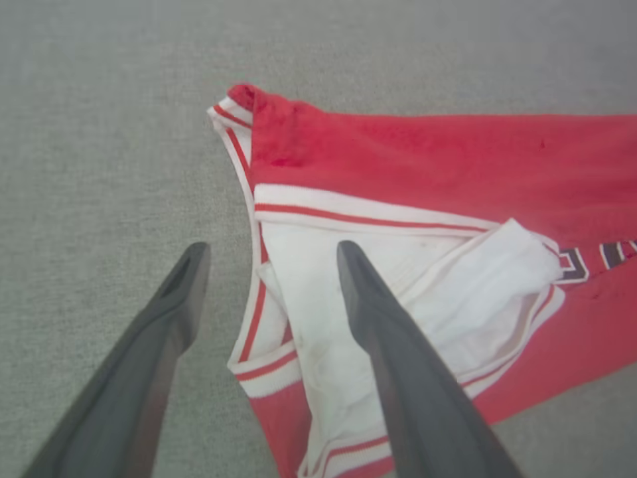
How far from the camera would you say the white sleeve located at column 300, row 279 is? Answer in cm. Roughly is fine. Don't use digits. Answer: Sixteen centimetres
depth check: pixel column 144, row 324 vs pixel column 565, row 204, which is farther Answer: Pixel column 565, row 204
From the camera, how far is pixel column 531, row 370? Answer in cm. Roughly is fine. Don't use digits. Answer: Eighteen centimetres
